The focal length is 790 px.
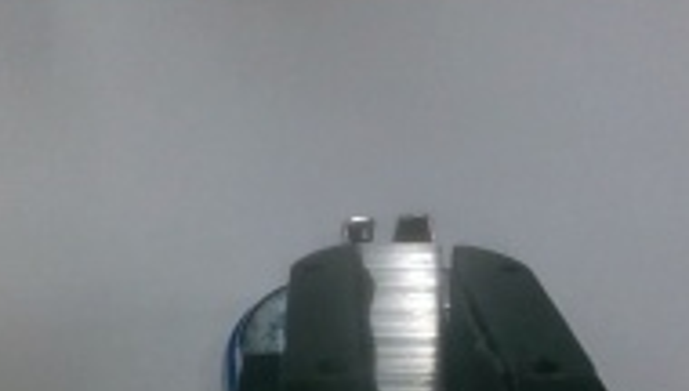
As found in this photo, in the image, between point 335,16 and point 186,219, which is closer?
point 186,219

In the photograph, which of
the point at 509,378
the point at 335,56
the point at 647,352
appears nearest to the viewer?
the point at 509,378

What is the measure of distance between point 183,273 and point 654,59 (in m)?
0.135

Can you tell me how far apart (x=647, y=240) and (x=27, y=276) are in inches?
5.34

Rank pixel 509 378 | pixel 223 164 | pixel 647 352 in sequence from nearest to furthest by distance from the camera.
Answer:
pixel 509 378
pixel 647 352
pixel 223 164

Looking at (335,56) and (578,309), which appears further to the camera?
(335,56)

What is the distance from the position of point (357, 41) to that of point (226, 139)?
0.047 m

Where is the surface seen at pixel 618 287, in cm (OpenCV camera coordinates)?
(5.9, 2.0, 16.8)

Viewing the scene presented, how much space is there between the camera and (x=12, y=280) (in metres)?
0.164

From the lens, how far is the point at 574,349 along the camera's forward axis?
3.00 inches

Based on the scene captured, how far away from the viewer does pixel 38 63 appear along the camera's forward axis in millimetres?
204

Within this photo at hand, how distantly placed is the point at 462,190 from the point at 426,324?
9.4cm

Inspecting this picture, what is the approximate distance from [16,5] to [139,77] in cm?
4.5

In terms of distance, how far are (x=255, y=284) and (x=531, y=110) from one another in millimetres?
83

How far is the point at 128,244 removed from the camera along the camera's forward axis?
171 mm

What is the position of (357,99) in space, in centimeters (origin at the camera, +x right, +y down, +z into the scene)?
(0.3, -2.4, 20.0)

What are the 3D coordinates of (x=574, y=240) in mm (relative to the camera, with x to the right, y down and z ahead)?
(51, 10, 176)

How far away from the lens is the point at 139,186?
0.181 metres

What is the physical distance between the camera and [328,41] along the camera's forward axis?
21.2 centimetres

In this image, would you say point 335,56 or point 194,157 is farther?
point 335,56

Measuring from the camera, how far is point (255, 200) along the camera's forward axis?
0.589 feet

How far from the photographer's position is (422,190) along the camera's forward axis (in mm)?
183

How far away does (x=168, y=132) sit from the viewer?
191 millimetres
